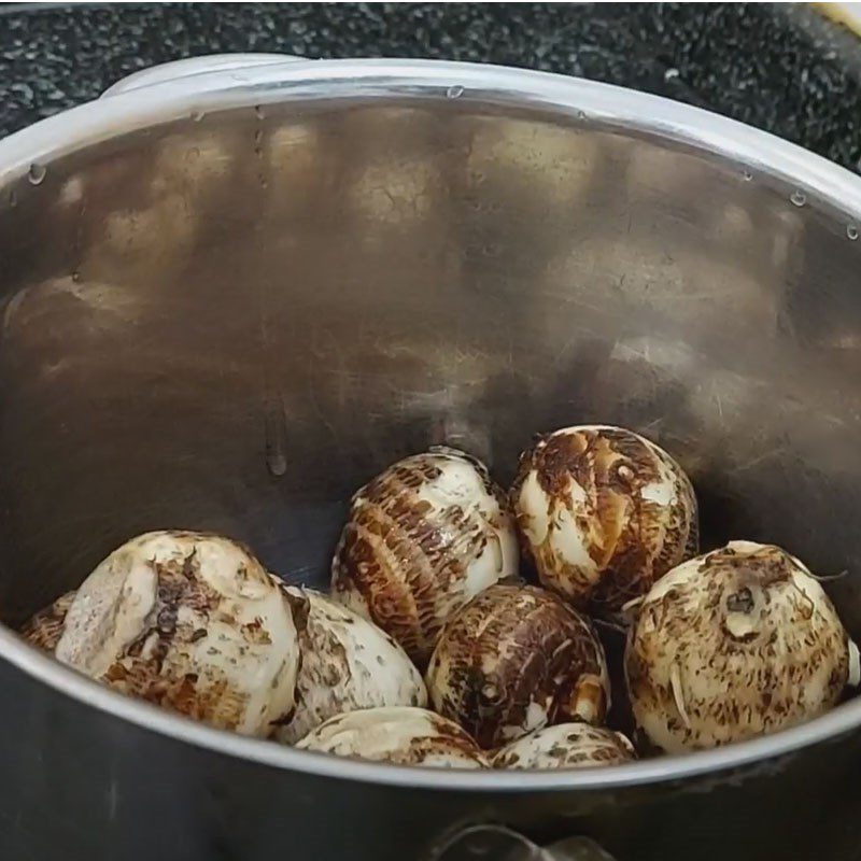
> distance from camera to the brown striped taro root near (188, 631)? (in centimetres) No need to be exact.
49 centimetres, roughly.
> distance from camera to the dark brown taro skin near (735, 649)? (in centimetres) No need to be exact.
52 centimetres, roughly.
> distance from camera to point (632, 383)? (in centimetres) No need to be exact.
63 centimetres, roughly.
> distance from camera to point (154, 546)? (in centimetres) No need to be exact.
51 centimetres, roughly.
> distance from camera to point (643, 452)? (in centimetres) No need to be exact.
60 centimetres, roughly.
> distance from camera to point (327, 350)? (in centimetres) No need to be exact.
64 centimetres, roughly.
